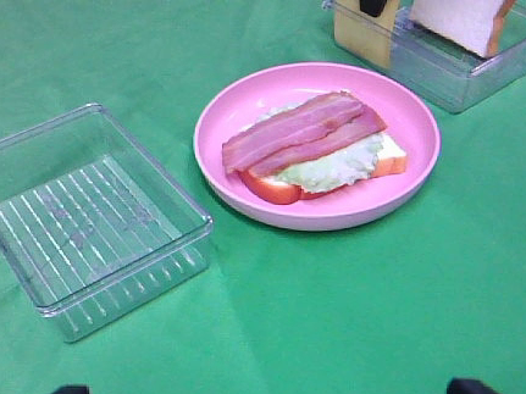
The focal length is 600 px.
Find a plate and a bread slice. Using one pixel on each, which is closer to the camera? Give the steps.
Plate: pixel (356, 204), depth ≈ 49.9 cm
Bread slice: pixel (472, 23), depth ≈ 62.4 cm
Comparison: 49.9 < 62.4
Closer: plate
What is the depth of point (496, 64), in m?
0.568
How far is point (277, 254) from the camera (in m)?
0.474
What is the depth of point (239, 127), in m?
0.566
